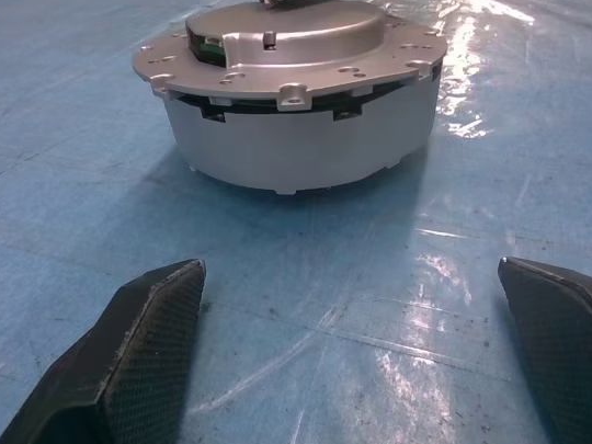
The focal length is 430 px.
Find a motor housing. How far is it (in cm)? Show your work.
Position in the image: (305, 145)
Opposite edges: (165, 106), (438, 85)
Apparent size = √((438 − 165)² + (106 − 85)²) = 274 px
True size ≈ 7.7 cm
Depth = focal length × true size ÷ apparent size = 430 × 7.7 ÷ 274 = 12.1 cm
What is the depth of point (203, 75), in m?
0.11
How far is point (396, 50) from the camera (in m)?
0.12
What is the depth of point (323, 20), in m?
0.12
